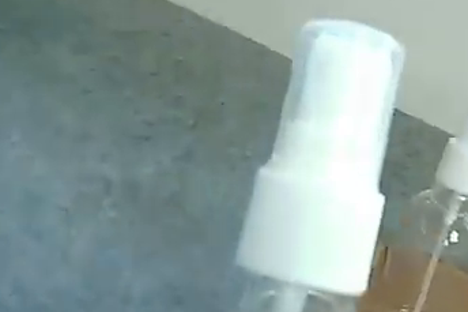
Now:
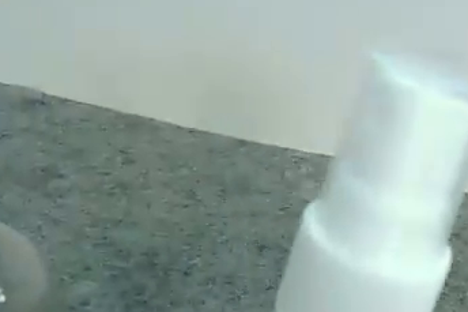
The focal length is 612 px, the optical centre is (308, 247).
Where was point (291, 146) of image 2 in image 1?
out of view
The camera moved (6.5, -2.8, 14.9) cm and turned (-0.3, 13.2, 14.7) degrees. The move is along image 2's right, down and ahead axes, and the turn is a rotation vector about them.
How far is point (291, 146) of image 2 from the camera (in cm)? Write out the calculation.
Same point in image 1: out of view, so can't triangulate
Depth ≈ 30.7 cm
